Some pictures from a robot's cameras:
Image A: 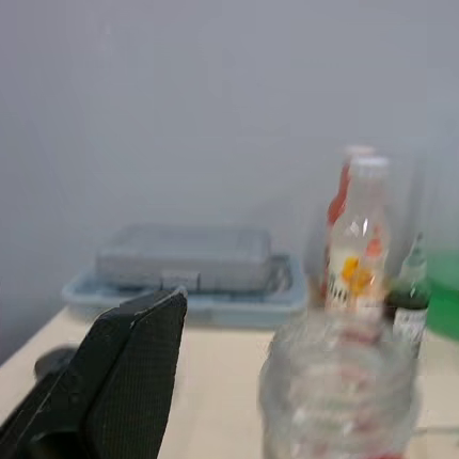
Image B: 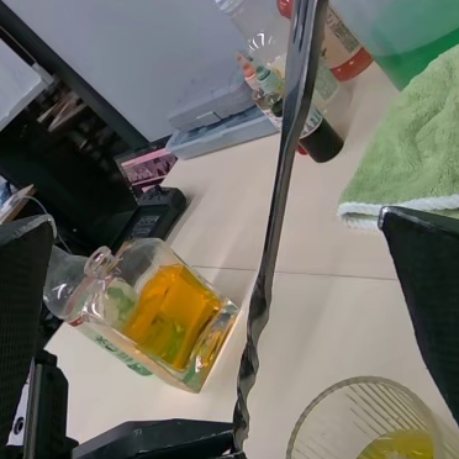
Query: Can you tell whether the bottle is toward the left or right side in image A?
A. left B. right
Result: B.
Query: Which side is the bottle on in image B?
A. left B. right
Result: A.
